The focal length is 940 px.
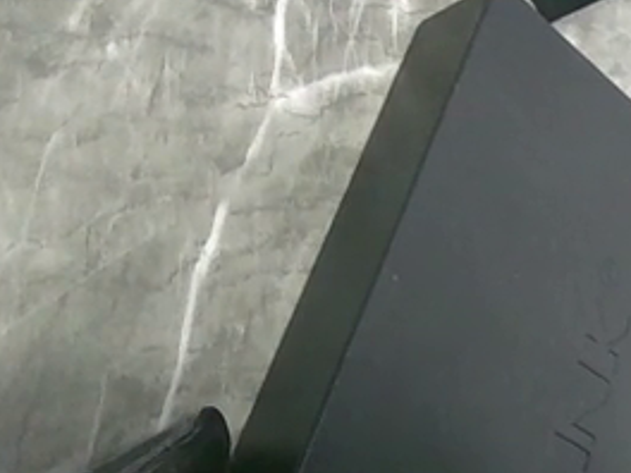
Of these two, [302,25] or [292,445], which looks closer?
[292,445]

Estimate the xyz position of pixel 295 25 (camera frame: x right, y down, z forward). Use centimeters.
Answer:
(-0.3, -3.8, 17.7)

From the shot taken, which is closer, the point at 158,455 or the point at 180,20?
the point at 158,455

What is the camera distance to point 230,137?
167 millimetres

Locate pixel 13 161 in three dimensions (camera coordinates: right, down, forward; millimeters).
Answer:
(-44, -11, 149)

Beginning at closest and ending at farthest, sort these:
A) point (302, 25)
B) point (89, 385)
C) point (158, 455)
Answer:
point (158, 455), point (89, 385), point (302, 25)

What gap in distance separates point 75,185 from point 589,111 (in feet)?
0.299

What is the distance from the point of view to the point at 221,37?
0.169 m

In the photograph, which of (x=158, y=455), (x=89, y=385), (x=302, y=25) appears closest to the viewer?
(x=158, y=455)

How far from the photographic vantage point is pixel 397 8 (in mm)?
189

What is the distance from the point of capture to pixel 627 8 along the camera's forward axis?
224 mm

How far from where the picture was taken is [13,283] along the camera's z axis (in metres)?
0.146

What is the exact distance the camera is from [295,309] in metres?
0.167

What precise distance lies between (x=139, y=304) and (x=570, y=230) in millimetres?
75

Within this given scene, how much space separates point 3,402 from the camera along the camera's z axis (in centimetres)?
14.3

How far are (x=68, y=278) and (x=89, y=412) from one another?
0.068ft

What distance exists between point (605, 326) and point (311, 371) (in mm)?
57

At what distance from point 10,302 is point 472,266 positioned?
7.0 centimetres

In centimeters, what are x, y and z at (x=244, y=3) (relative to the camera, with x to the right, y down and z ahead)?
(-1.1, -4.0, 17.3)

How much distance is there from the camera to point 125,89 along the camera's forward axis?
159 mm

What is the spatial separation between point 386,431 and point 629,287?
61mm

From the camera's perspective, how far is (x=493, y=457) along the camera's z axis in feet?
0.491

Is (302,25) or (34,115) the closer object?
(34,115)
